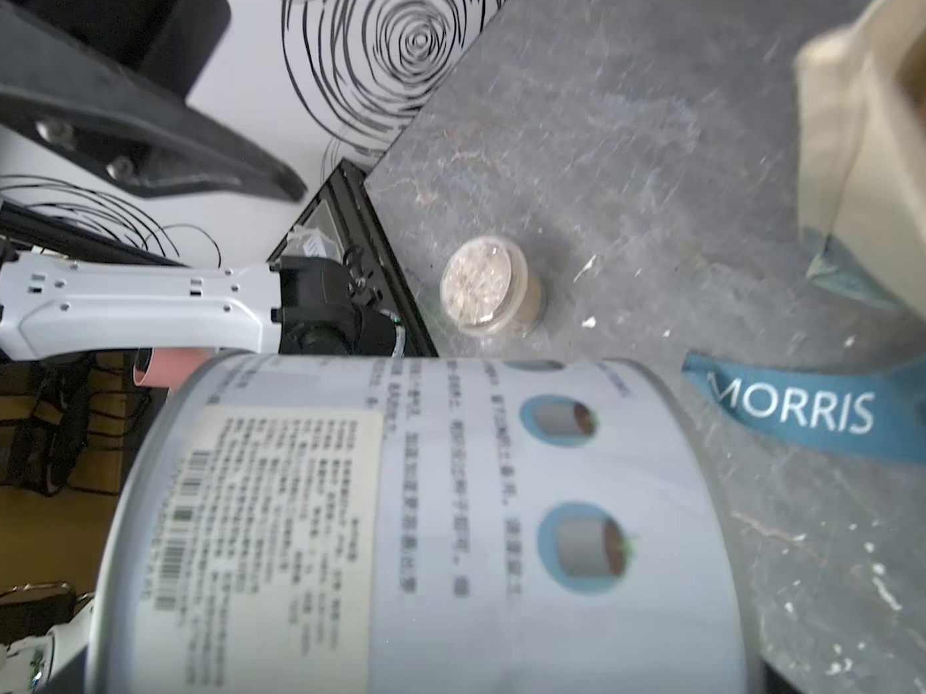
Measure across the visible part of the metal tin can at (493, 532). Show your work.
Actual size ≈ 8.3 cm
Endpoints: (110, 532), (726, 532)
Apparent size = 726 − 110 = 616 px
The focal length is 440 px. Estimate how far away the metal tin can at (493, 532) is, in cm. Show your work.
Depth = focal length × actual size / apparent size = 440 × 8.3 / 616 = 5.9 cm
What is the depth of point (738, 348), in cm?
28.5
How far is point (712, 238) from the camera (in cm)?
31.2
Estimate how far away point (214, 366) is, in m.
0.081
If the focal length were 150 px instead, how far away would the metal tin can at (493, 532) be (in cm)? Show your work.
Depth = focal length × actual size / apparent size = 150 × 8.3 / 616 = 2.0 cm
